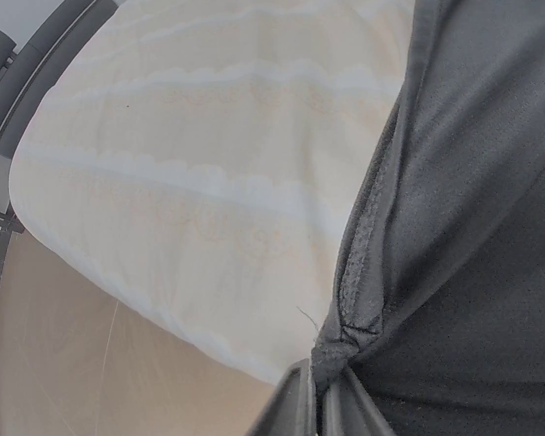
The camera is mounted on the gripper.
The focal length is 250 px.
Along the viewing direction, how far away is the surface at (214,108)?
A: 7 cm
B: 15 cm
B
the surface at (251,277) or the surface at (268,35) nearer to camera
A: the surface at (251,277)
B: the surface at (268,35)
A
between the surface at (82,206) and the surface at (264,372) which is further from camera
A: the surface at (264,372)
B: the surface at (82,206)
B
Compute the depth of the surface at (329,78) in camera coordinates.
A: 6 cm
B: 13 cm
B
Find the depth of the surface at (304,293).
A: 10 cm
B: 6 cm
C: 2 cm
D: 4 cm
A
